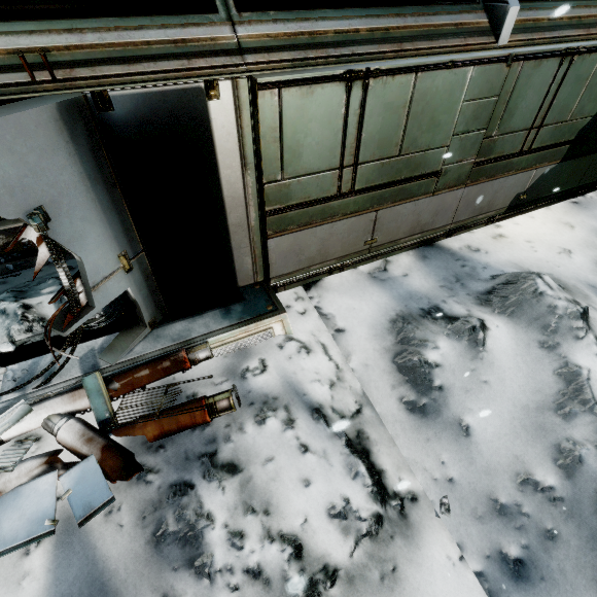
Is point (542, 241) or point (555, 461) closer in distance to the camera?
point (555, 461)

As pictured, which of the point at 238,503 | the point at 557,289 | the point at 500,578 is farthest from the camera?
the point at 557,289

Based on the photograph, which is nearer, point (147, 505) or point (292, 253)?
point (147, 505)

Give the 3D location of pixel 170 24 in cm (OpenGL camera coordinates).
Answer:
(-124, 265, -314)

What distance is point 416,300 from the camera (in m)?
5.20

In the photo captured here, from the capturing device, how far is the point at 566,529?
11.2 feet

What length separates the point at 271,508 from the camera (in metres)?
2.91

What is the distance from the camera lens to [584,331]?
4.35 meters

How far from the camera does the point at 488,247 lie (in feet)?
20.4

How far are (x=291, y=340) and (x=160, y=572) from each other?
2.70 meters

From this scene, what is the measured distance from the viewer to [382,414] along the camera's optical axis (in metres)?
4.22

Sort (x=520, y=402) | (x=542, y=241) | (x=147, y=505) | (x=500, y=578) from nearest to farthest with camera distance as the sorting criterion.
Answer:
(x=147, y=505), (x=500, y=578), (x=520, y=402), (x=542, y=241)

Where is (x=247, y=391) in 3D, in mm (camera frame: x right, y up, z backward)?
(-612, -1113, -3927)

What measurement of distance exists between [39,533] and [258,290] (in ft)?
11.4

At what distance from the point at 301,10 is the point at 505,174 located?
14.5 feet

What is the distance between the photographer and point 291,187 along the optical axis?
4143 millimetres

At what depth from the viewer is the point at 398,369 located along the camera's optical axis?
4495mm

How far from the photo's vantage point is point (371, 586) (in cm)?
295

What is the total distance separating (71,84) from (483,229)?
22.5 ft

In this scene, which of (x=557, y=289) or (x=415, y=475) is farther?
(x=557, y=289)

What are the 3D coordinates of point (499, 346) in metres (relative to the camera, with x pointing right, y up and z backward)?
(2.65, -0.63, -4.41)

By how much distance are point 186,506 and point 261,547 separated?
2.47 feet

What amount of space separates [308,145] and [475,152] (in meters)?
3.01
